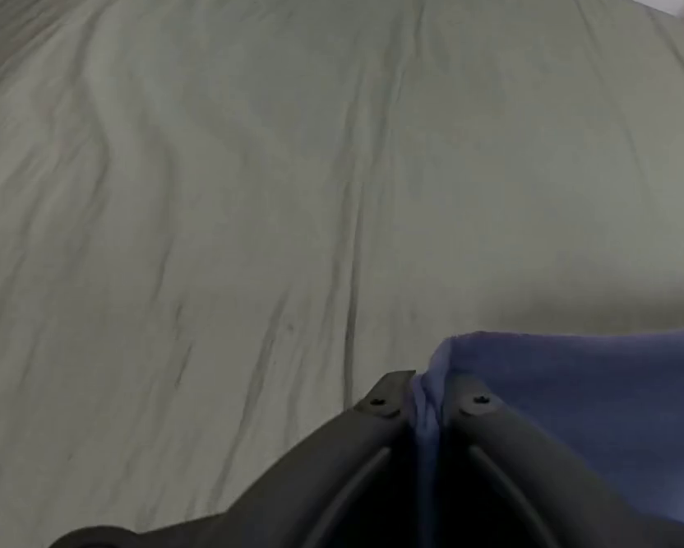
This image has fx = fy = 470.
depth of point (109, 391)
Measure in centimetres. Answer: 25.0
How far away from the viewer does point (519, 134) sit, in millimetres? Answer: 416
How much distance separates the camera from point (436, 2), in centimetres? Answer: 55.2
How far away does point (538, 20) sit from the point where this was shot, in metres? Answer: 0.581
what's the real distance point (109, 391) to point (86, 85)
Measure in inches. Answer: 11.3
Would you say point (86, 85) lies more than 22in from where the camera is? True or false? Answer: false
